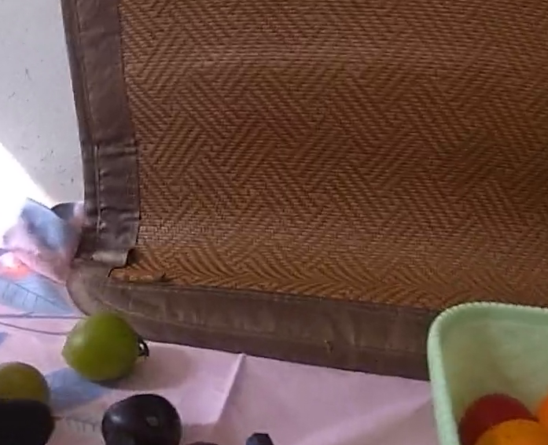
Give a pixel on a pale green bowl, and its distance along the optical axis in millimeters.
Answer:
(454, 340), 198 millimeters

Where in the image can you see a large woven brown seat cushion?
[399, 104]

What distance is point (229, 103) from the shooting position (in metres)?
0.314

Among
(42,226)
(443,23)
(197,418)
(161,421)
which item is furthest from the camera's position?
(42,226)

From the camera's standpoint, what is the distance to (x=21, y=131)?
35.6cm

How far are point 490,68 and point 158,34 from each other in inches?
6.91

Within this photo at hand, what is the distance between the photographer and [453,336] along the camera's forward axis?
199 mm

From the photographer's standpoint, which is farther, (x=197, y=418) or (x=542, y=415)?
(x=197, y=418)

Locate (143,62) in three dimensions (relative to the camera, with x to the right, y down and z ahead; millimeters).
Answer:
(-70, -91, 315)

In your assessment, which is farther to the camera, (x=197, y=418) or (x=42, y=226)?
(x=42, y=226)

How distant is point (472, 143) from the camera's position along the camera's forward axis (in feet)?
0.973

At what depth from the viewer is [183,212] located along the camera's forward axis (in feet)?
1.119

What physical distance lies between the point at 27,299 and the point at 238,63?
0.169 metres

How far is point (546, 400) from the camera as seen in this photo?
193 mm

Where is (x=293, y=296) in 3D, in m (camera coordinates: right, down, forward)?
(0.010, 0.036, 0.286)

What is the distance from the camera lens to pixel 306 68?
0.980 ft

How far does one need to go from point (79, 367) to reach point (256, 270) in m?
0.119

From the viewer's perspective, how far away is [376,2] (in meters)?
0.282

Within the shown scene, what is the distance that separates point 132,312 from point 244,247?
0.078 meters
